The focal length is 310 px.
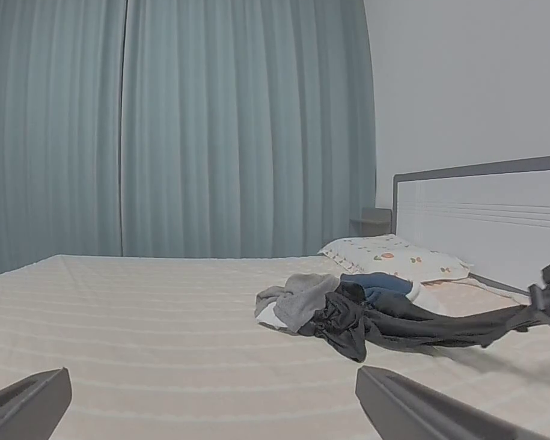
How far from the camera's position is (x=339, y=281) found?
0.838m

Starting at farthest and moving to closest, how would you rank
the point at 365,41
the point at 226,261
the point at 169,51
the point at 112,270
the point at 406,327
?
1. the point at 365,41
2. the point at 169,51
3. the point at 226,261
4. the point at 112,270
5. the point at 406,327

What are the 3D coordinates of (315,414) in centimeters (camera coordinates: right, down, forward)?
(7.1, 29.4, 43.5)

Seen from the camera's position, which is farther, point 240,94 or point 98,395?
point 240,94

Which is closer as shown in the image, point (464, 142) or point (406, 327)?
point (406, 327)

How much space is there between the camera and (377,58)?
1.964 meters

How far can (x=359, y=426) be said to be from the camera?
0.405m

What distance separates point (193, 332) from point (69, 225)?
1609mm

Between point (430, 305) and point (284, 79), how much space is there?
5.498 feet

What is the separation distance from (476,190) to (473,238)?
188mm

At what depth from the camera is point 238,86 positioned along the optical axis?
1924mm

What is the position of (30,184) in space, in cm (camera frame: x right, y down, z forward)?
(-166.0, -25.2, 171.5)

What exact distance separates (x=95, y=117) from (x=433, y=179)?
2.007m

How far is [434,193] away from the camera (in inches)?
56.71

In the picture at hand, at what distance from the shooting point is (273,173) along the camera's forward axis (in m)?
2.001

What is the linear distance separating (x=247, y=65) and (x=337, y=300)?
169.1 cm

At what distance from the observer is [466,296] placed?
1006 millimetres

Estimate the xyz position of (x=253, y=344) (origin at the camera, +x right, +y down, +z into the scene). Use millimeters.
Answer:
(-41, 275, 666)

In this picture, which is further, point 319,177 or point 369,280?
point 319,177

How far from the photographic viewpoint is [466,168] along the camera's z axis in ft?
4.031

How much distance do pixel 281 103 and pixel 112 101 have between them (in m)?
1.110

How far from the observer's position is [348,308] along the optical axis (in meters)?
0.766

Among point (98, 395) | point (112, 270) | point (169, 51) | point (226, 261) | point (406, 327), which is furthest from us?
point (169, 51)
